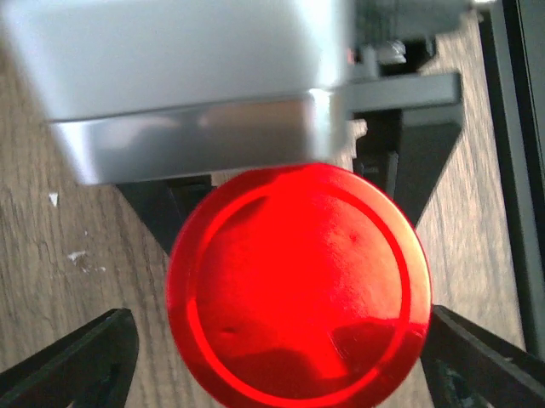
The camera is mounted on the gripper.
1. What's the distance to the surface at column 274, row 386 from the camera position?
roughly 3.1 inches
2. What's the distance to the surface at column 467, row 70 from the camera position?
roughly 8.0 inches
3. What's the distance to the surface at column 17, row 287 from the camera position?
roughly 7.7 inches
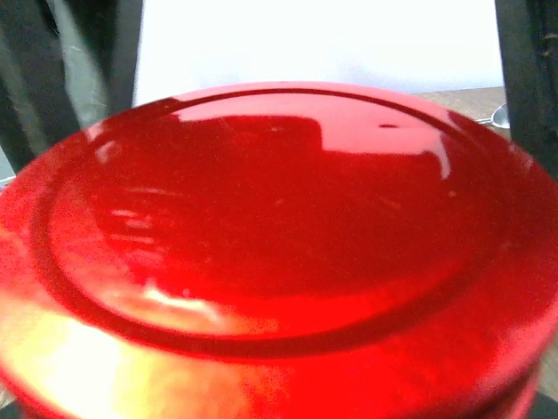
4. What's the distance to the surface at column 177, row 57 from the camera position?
roughly 21.4 inches
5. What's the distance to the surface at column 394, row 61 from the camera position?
roughly 22.0 inches
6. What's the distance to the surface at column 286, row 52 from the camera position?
roughly 21.5 inches
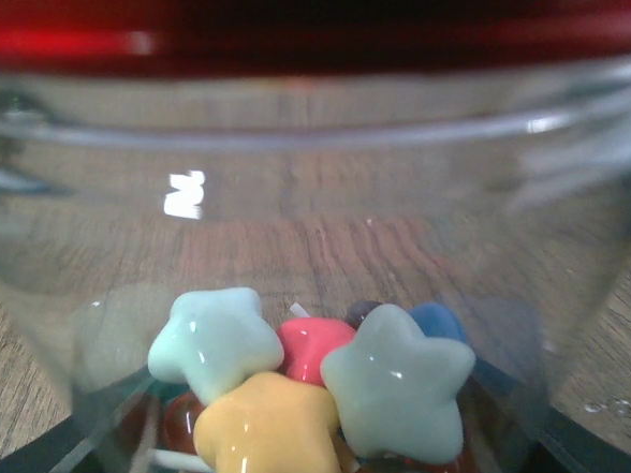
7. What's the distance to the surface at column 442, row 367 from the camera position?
roughly 2.5 inches
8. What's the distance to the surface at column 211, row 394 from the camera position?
roughly 2.5 inches
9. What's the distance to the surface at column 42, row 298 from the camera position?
roughly 6.2 inches
